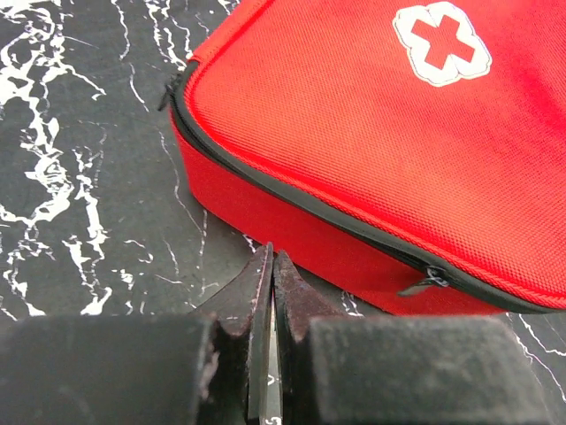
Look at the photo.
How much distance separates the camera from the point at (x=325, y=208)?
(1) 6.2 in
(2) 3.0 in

1

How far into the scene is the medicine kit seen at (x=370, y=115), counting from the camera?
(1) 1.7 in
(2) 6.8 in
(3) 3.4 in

2

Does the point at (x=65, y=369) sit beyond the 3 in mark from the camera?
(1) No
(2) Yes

1

